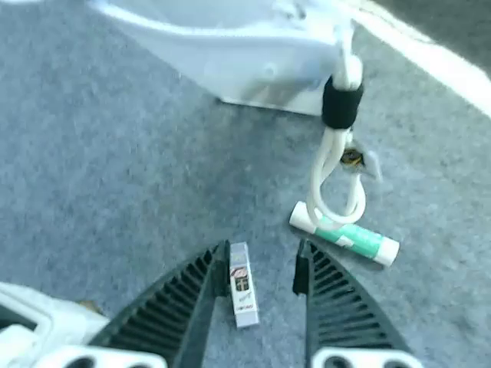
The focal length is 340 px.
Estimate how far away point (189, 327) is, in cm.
8.8
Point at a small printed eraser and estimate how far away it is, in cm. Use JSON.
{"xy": [246, 312], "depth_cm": 24.5}
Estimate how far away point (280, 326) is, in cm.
25.3
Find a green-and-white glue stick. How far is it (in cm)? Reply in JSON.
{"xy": [370, 244], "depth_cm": 25.9}
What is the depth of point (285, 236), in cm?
28.4
